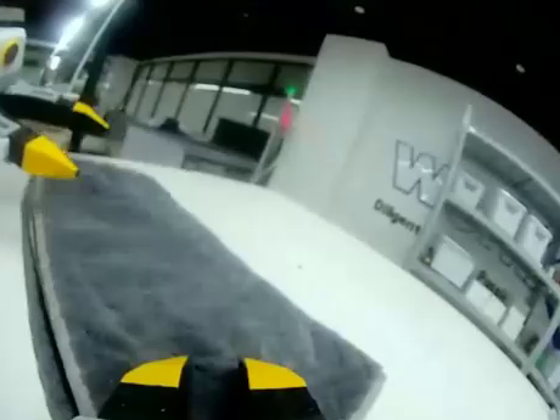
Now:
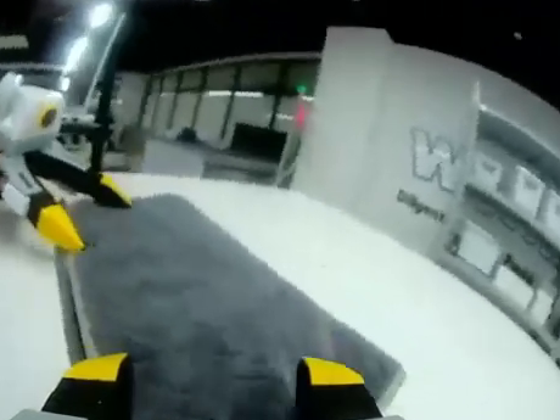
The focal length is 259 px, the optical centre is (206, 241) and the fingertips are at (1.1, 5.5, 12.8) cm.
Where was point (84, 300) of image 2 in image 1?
[54, 277]
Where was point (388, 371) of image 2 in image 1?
[371, 372]
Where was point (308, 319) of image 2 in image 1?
[284, 320]
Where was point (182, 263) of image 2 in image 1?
[152, 248]
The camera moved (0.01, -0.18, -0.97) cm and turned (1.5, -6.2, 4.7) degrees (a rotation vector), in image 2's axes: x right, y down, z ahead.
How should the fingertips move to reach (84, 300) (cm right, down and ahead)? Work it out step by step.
Same point in image 1: (54, 277)
Lens distortion: too large to triangulate
Depth by eye: about 14.5 cm
Right of the camera: about -7.6 cm
Down from the camera: about 3.7 cm
Offset = (right, down, depth) - fingertips = (-7.6, 3.7, 14.5) - (1.1, 5.5, 12.8) = (-8.7, -1.8, 1.7) cm
Between the fingers? no
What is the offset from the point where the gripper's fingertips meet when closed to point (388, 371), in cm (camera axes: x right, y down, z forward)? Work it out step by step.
Same point in image 1: (371, 372)
Lens distortion: too large to triangulate
Depth by eye: about 11.3 cm
Right of the camera: about 11.0 cm
Down from the camera: about 7.9 cm
Offset = (right, down, depth) - fingertips = (11.0, 7.9, 11.3) - (1.1, 5.5, 12.8) = (9.9, 2.4, -1.5) cm
Between the fingers? no
